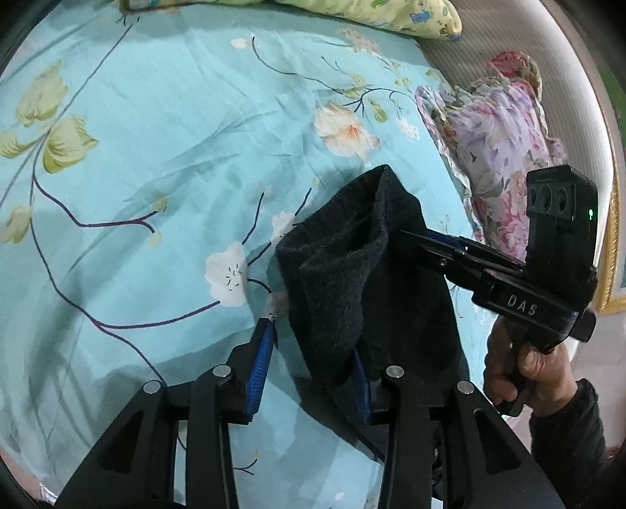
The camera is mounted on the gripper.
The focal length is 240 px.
What's the distance to point column 437, row 201 from the camera position in centimetres?
=> 24.7
how far between point column 295, row 119 and point column 291, row 237
Use centimetres.
=> 7.9
Estimate the distance between the camera and point column 274, row 466. Use centimetres.
=> 10.7
Point column 291, row 237 — depth in centimetres?
=> 12.7
Point column 295, row 377 from point column 274, row 466, distance in centimetres?
=> 6.4
How much is the distance from point column 437, row 201 to point column 129, row 301 in centimetres?
=> 29.4
